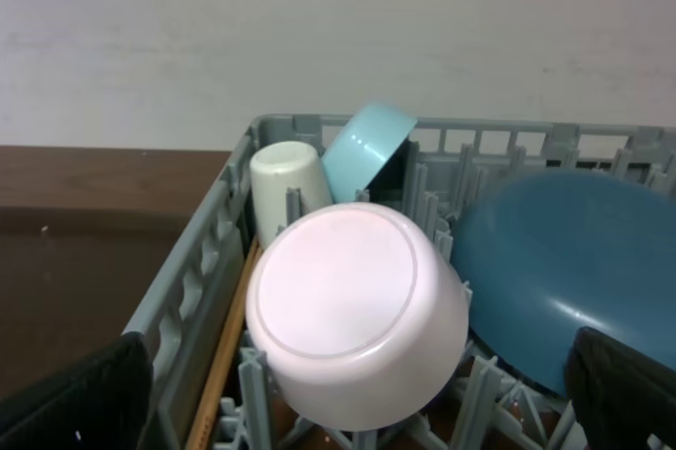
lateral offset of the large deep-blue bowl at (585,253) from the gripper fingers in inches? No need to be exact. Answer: 6 inches right
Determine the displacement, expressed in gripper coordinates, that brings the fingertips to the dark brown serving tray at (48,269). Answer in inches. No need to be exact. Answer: 11 inches left, 5 inches down and 10 inches forward
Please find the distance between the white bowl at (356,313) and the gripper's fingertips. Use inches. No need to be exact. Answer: 3 inches
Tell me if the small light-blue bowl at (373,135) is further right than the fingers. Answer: yes
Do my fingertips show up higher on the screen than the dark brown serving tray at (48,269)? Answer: no
